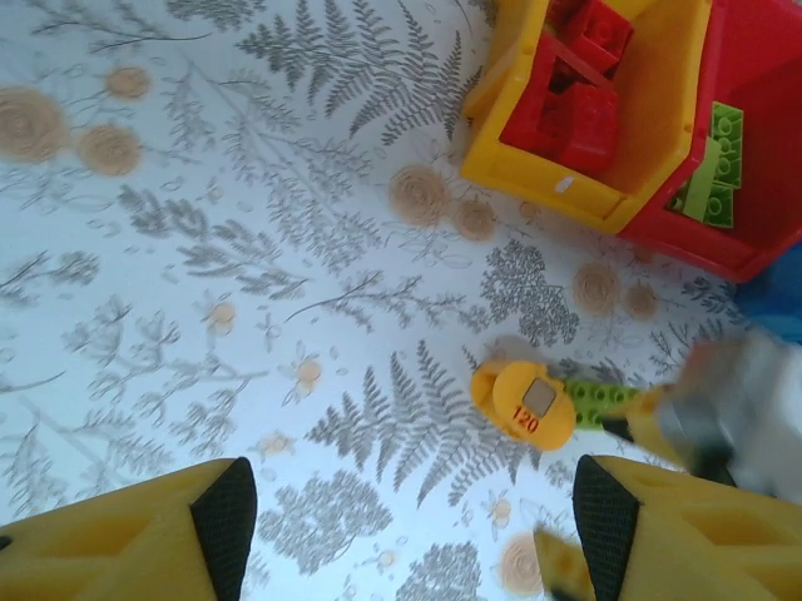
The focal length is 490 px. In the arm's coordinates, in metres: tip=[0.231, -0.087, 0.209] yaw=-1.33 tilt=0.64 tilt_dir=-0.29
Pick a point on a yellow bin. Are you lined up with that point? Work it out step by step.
Yellow bin: at (656, 82)
Spot straight below the gripper: (291, 392)
Error right in the image ≈ 0.221 m
Error up in the image ≈ 0.193 m
Image right, in the arm's axes = (cos(yaw), sin(yaw)) = (cos(-1.33), sin(-1.33)) = (0.238, -0.971)
Image up, in the arm's axes = (-sin(yaw), cos(yaw)) = (0.971, 0.238)
Move = error right × image right + error up × image up = 0.221 × (0.238, -0.971) + 0.193 × (0.971, 0.238) = (0.240, -0.169) m
New position = tip + move = (0.231, -0.087) + (0.240, -0.169) = (0.471, -0.256) m
Length of the move = √(0.240² + (-0.169)²) = 0.294 m
Lined up (within 0.02 m)? 0.294 ≥ 0.02, so no
